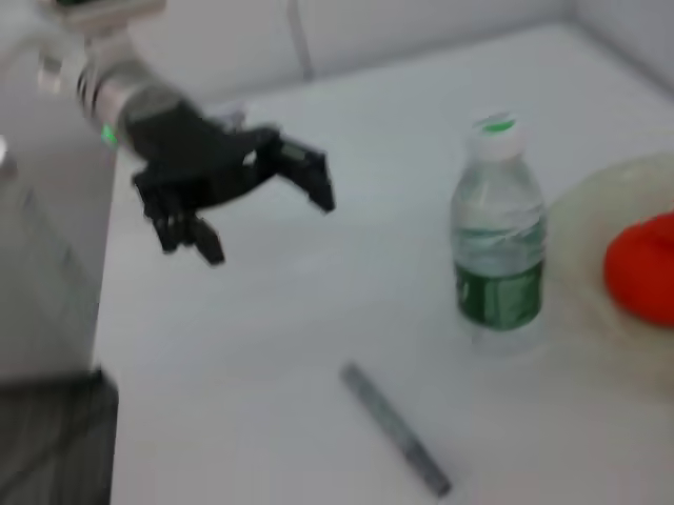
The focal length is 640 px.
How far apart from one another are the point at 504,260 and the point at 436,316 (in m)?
0.109

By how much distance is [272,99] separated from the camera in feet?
2.640

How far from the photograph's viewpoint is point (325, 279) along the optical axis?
53.6 centimetres

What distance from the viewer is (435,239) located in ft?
1.814

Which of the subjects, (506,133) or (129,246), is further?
(129,246)

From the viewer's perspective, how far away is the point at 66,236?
2.956ft

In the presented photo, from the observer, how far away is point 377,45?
0.822m

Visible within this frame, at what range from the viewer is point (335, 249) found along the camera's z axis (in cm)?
56.2

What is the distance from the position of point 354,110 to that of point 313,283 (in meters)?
0.291

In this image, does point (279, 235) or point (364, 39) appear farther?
point (364, 39)

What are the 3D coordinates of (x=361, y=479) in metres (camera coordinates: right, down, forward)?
(0.011, 0.139, 0.395)

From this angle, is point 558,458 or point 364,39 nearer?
point 558,458

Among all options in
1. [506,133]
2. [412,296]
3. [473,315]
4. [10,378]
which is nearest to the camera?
[506,133]

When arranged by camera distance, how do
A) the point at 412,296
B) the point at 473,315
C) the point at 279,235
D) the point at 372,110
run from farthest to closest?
the point at 372,110, the point at 279,235, the point at 412,296, the point at 473,315

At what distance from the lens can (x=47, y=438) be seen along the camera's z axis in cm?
135.3

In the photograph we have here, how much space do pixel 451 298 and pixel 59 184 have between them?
590 mm

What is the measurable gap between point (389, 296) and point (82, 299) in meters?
0.947

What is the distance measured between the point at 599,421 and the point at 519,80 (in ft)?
1.515

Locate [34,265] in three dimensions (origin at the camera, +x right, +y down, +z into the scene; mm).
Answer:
(-582, 22, 1208)

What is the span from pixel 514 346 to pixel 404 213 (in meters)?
0.181

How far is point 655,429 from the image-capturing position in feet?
1.280

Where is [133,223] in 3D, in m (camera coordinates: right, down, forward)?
(-0.211, -0.030, 0.641)

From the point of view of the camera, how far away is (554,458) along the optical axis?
0.387m
